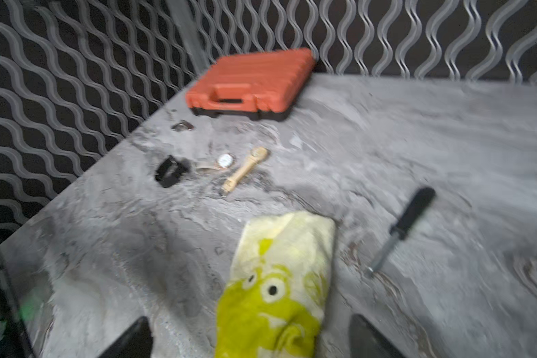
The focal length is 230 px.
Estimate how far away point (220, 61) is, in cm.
63.0
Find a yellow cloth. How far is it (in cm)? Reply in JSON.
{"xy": [270, 307], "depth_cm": 22.3}
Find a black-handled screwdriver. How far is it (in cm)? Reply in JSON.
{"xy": [424, 194], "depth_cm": 28.7}
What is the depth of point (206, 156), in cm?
48.5
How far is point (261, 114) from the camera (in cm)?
47.8
